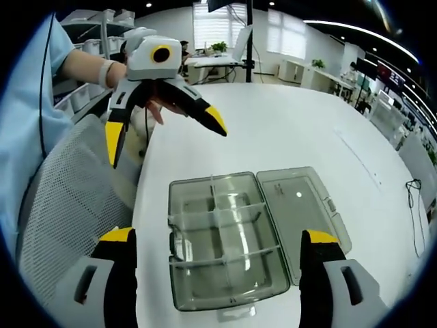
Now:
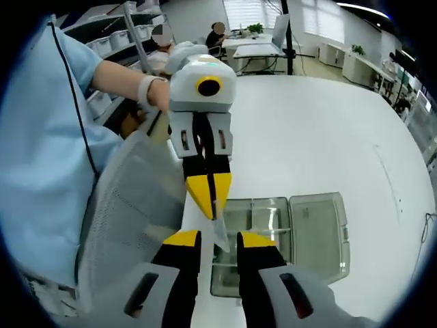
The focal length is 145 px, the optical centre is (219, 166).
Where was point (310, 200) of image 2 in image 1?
[281, 176]
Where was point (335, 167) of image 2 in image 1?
[301, 149]
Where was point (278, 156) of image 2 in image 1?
[237, 143]
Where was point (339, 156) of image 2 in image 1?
[302, 140]
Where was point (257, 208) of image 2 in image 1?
[219, 194]
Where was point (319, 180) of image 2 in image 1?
[286, 161]
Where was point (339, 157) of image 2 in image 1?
[302, 141]
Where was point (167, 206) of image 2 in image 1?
[117, 204]
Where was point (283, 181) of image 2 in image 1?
[246, 165]
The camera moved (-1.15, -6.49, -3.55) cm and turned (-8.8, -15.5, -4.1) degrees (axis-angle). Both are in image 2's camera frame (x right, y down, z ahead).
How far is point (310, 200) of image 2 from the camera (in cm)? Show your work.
Same point in image 1: (281, 176)
Lens distortion: too large to triangulate
Depth: about 20.9 cm
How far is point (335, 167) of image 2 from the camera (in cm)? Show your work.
Same point in image 1: (301, 149)
Lens distortion: too large to triangulate
Depth: about 25.6 cm
